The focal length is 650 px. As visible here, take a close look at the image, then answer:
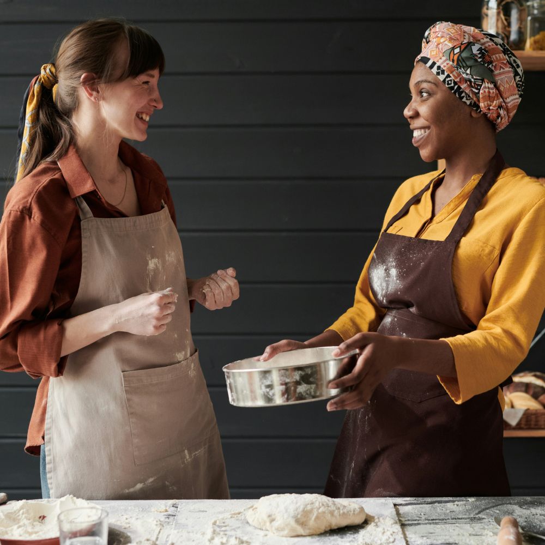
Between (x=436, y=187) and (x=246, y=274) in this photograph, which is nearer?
(x=436, y=187)

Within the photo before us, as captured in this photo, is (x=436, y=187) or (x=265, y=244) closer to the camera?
(x=436, y=187)

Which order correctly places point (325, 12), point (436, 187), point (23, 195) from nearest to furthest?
point (23, 195), point (436, 187), point (325, 12)

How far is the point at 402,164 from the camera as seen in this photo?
2.79 metres

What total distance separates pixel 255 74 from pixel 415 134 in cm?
126

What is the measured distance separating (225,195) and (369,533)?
1.79 m

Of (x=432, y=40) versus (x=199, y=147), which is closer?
(x=432, y=40)

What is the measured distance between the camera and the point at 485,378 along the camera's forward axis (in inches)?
56.4

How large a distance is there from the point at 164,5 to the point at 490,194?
1765 mm

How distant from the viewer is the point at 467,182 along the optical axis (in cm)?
168

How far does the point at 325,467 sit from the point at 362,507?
1566 millimetres

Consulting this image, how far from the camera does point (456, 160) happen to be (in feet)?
5.62

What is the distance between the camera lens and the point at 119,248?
1.62m

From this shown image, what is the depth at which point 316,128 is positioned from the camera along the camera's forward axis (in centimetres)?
279

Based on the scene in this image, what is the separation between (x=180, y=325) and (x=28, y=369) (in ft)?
1.33

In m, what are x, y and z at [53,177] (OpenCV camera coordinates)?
(-0.52, -0.22, 1.54)

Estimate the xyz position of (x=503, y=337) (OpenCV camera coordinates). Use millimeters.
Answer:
(510, 142, 1442)

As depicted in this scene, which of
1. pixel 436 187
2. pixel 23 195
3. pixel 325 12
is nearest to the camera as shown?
pixel 23 195

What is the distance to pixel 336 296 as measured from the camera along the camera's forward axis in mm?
2828

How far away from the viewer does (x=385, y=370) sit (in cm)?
131

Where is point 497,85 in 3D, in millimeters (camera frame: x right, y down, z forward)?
(552, -459, 1606)

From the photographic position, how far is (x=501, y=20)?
7.78 ft

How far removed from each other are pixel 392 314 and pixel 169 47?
5.45 feet
